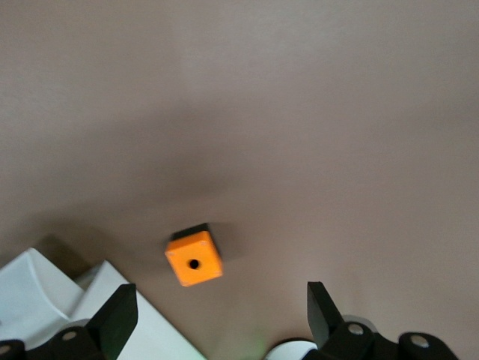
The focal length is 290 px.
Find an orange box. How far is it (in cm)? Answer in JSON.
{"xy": [191, 254], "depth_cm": 49.1}
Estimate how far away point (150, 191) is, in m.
0.51
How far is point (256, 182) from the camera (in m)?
0.52
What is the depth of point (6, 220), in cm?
51.7
